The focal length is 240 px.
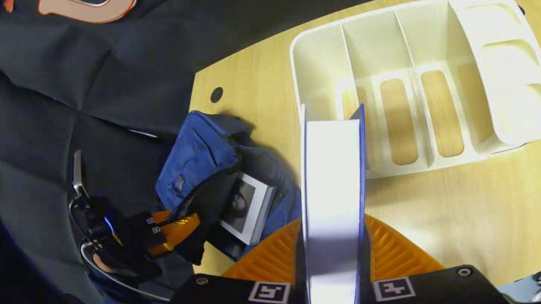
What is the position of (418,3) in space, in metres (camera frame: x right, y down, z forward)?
(0.182, -0.217, 0.208)

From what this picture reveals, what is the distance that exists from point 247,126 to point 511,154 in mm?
550

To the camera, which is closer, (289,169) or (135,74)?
(289,169)

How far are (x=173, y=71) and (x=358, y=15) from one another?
70.0cm

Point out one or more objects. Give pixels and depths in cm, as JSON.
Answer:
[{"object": "cream divided rack", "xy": [424, 76], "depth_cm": 34.6}, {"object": "blue bag", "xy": [205, 169], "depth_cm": 53.4}, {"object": "worktop", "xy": [513, 210], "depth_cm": 22.4}, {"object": "book", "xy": [332, 204], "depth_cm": 12.3}]

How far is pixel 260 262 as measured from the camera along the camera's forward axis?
10.2 cm

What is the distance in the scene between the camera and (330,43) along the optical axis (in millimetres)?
322

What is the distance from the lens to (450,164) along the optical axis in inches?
12.02

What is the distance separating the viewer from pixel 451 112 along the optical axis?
1.025ft

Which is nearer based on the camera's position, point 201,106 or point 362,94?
point 362,94

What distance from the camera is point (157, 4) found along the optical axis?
1.300ft

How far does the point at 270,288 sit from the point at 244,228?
43.7 centimetres

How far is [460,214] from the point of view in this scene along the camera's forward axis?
0.284 m

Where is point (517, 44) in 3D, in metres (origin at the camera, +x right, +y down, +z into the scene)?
(0.303, -0.143, 0.145)

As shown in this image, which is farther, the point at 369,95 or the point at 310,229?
the point at 369,95

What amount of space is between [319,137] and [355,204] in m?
0.046

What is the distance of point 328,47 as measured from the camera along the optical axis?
1.086 ft

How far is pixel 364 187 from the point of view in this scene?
11.9 cm
